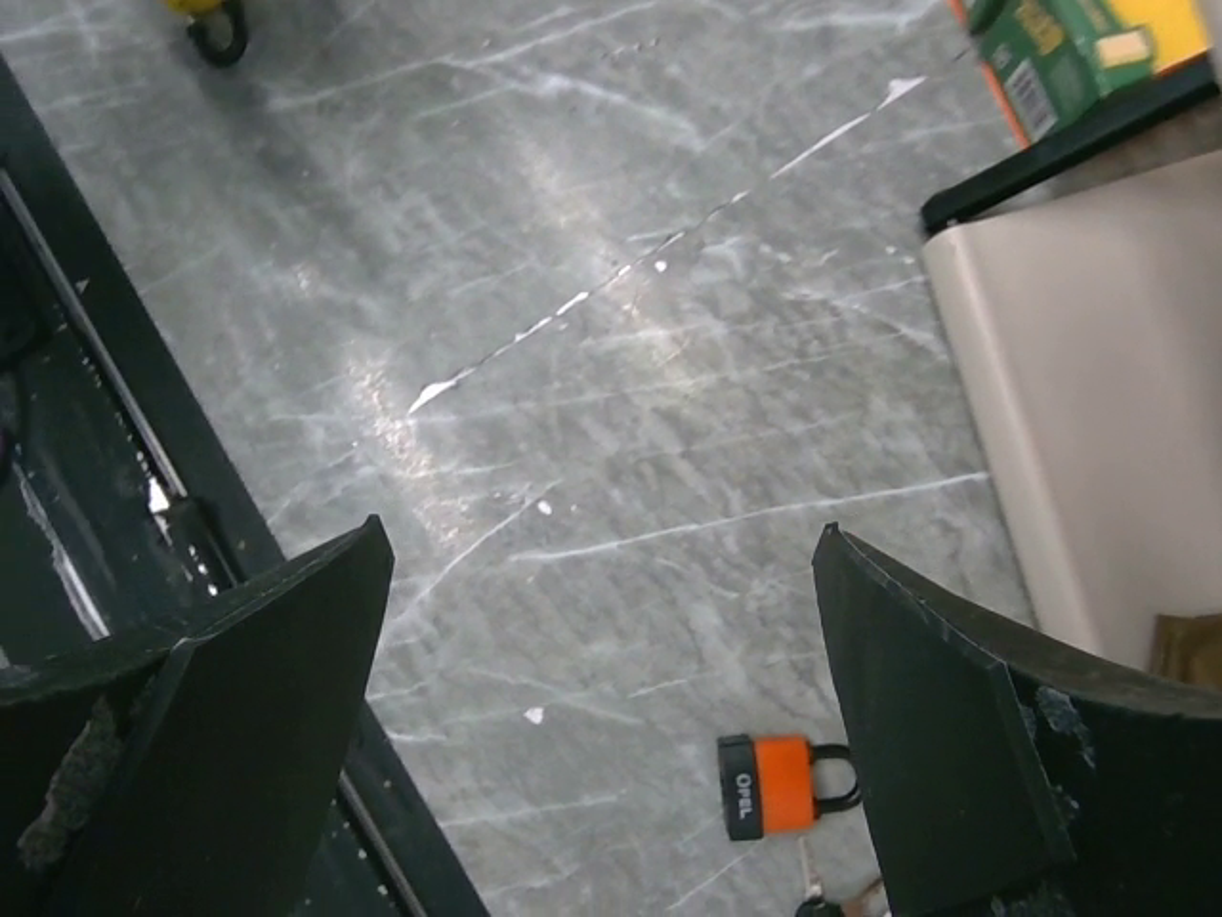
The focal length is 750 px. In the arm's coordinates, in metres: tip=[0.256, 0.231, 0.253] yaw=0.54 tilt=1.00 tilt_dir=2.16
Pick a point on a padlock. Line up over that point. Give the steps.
Padlock: at (770, 797)
Spot straight below the gripper: (654, 546)
Error right in the picture ≈ 0.055 m
Error up in the picture ≈ -0.118 m
Picture right, in the arm's axes = (cos(yaw), sin(yaw)) = (cos(0.54), sin(0.54)) = (0.858, 0.514)
Picture up, in the arm's axes = (-sin(yaw), cos(yaw)) = (-0.514, 0.858)
Move = error right · picture right + error up · picture up = 0.055 · (0.858, 0.514) + (-0.118) · (-0.514, 0.858) = (0.108, -0.073) m
New position = tip + move = (0.256, 0.231) + (0.108, -0.073) = (0.364, 0.158) m
Distance to move = √(0.108² + (-0.073)²) = 0.130 m
Lined up before the move (within 0.02 m)? 0.130 ≥ 0.02, so no
